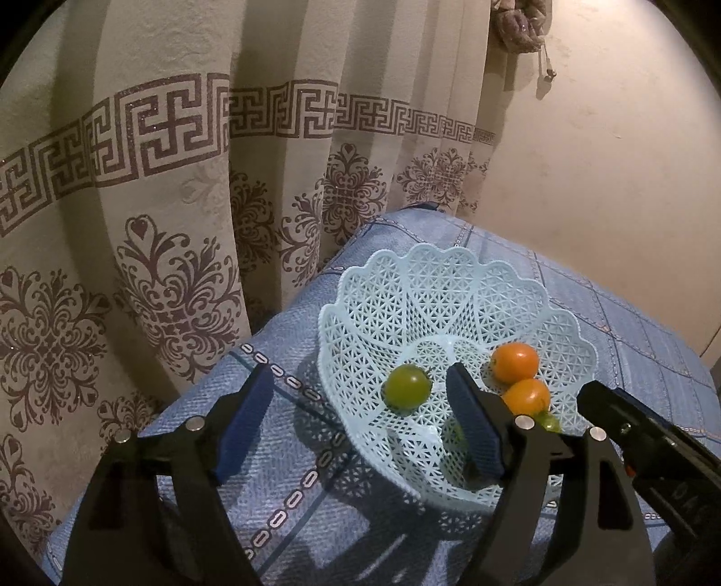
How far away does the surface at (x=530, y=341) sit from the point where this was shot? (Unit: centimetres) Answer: 21.2 cm
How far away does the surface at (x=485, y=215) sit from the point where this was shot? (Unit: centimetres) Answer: 100.7 cm
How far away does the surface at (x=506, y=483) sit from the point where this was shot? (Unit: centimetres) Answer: 5.4 cm
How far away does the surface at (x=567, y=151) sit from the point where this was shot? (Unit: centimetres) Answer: 69.7 cm
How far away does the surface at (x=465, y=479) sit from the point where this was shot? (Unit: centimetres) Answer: 12.2 cm
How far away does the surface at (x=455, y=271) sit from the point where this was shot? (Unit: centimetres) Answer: 24.1 cm
